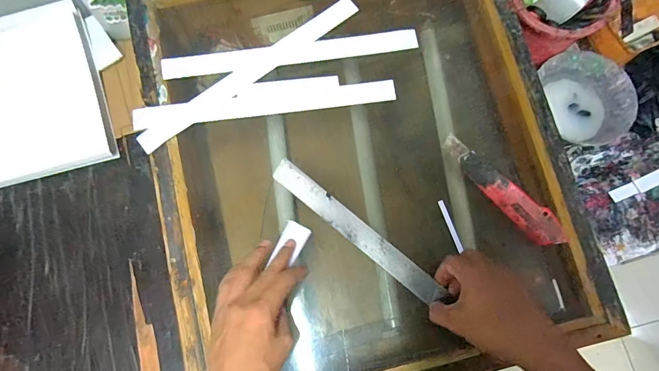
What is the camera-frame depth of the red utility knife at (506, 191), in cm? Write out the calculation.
Edge pixels: (450, 134), (559, 244)
True size across the line of sight ≈ 18.4 cm
Size in the image = √((559 - 450)² + (244 - 134)²) = 155 px
Focal length ≈ 380 px
Depth = focal length × true size / size in the image = 380 × 18.4 / 155 = 45.1 cm
